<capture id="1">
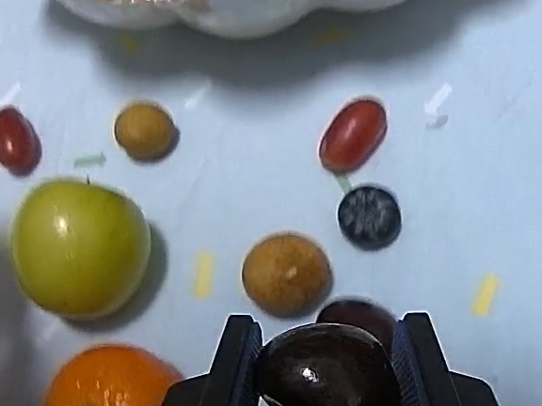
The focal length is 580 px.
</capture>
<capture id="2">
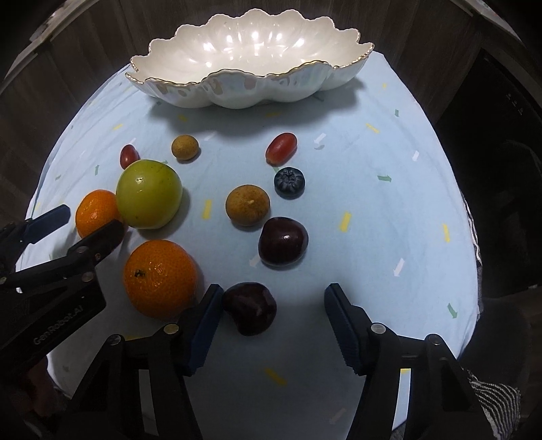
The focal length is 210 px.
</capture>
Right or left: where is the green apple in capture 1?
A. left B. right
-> A
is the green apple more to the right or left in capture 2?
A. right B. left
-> B
